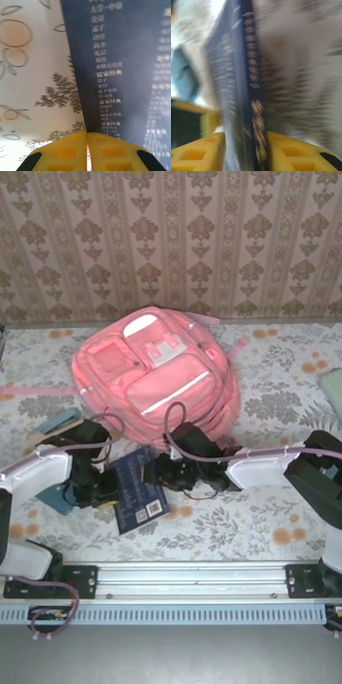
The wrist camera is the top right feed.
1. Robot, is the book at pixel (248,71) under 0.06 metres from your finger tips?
Yes
